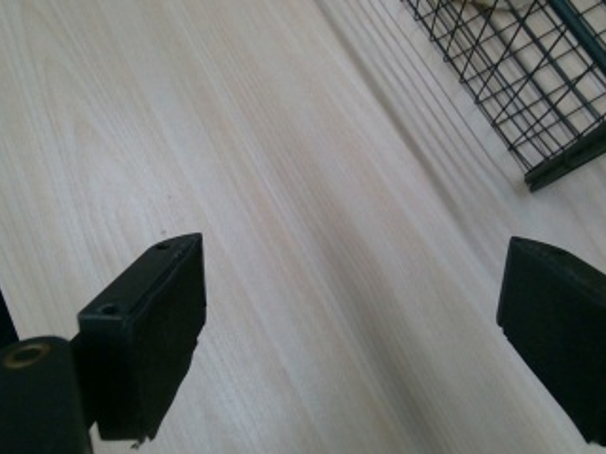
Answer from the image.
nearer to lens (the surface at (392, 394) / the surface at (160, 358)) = the surface at (160, 358)
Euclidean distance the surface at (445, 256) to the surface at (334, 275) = 5 cm
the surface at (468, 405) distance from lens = 17 cm
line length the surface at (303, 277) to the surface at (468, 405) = 9 cm
